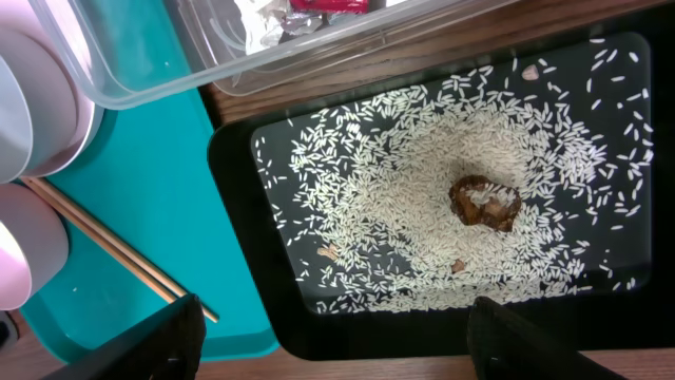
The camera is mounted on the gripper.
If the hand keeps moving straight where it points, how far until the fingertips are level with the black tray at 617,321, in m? ~0.096 m
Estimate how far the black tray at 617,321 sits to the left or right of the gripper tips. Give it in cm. Right by 18.5 cm
